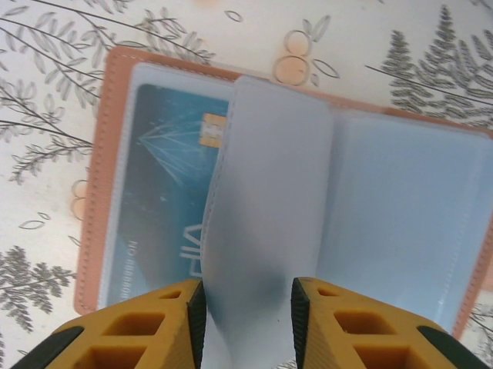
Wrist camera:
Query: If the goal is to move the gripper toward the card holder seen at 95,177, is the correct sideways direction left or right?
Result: Left
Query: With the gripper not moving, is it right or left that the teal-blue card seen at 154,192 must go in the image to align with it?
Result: Right
